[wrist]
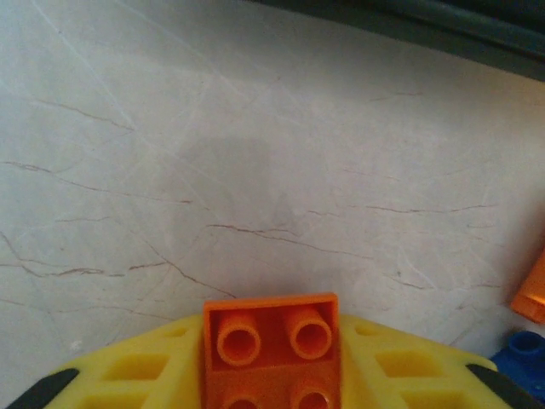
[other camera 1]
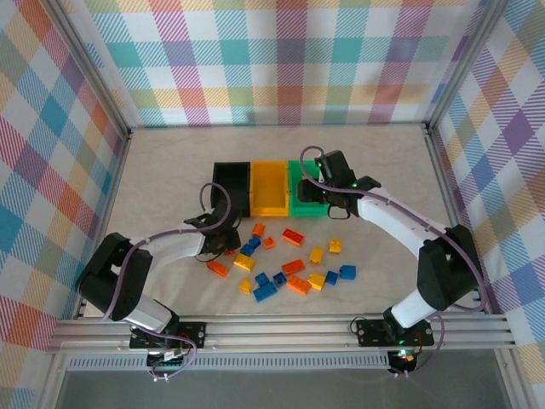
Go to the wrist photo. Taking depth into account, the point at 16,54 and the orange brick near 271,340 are 9 centimeters apart.
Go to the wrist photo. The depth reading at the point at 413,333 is 10 centimeters.
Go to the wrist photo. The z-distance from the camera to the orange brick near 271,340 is 8 centimeters.
